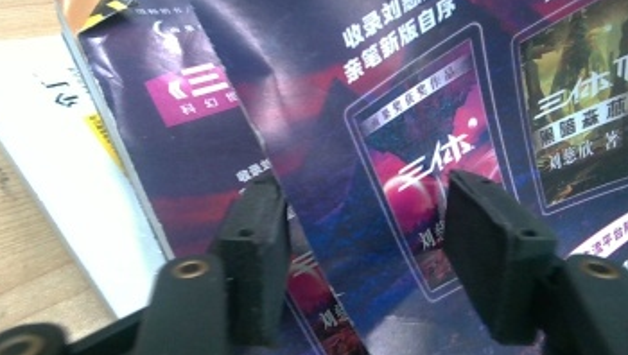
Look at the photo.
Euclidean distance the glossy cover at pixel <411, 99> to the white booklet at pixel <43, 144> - 4.7 inches
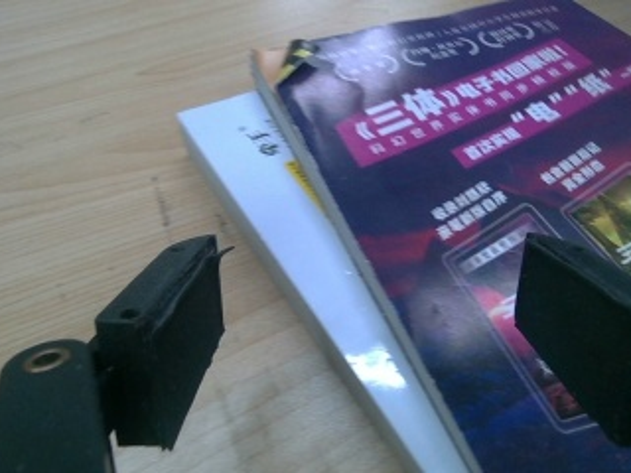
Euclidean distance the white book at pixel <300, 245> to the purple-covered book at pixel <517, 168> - 3.3 inches
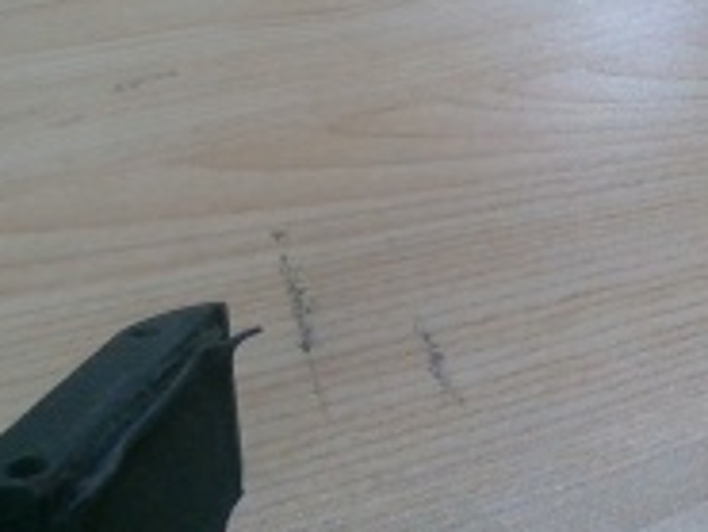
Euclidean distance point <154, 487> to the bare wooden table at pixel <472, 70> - 5.7 inches
